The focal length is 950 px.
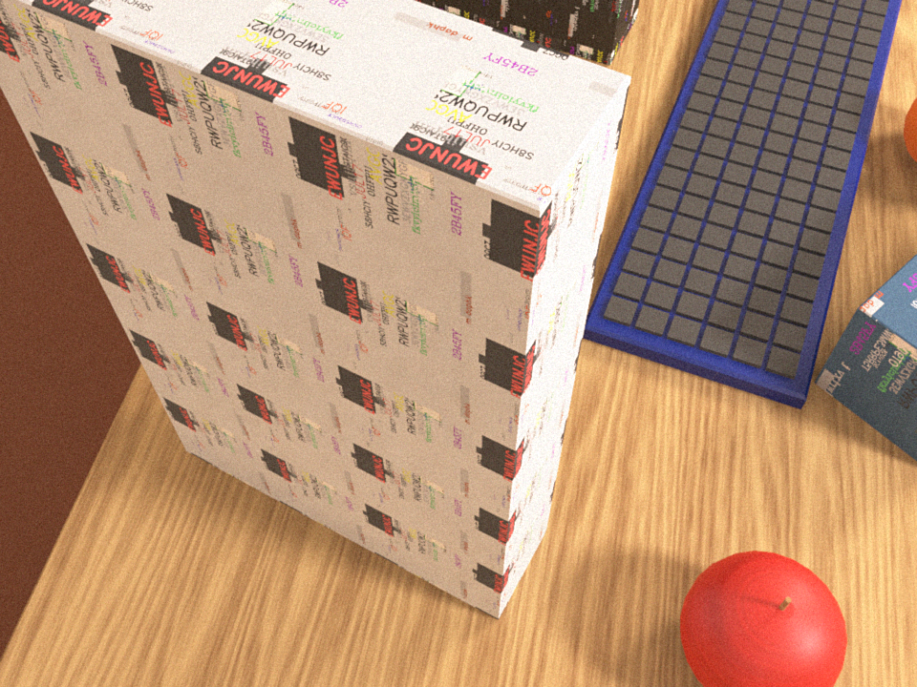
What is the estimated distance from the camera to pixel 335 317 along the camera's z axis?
1.033ft

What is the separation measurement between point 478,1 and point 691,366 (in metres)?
0.335

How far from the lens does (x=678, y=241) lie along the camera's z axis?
0.585m

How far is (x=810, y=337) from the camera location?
0.548 m

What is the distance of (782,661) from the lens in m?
0.399

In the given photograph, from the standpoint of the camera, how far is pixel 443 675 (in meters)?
0.456

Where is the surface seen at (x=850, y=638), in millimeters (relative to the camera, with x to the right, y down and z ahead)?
(191, 144, 465)

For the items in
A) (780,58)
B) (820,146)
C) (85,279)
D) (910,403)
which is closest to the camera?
(910,403)

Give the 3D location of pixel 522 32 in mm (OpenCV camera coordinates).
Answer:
(48, -232, 712)

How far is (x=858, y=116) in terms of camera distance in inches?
25.44

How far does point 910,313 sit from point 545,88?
320mm

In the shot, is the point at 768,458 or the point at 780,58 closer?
the point at 768,458

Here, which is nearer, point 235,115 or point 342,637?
point 235,115

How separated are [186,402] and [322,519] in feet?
0.305

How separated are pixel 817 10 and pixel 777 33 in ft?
0.146

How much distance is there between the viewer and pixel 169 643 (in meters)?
0.465

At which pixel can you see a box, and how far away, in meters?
(339,248), 0.281 meters

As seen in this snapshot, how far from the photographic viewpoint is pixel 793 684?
400 mm
